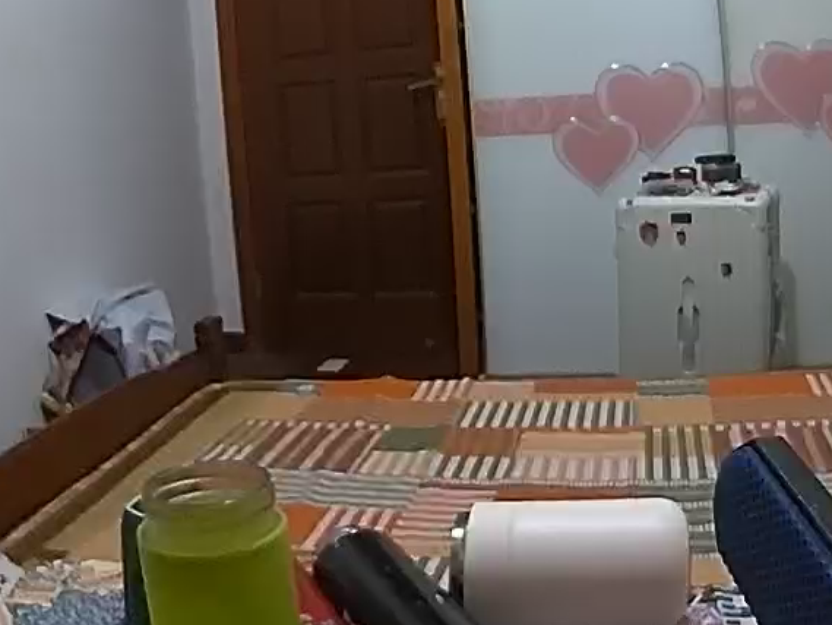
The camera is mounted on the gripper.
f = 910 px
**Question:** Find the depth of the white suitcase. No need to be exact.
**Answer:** 189 cm

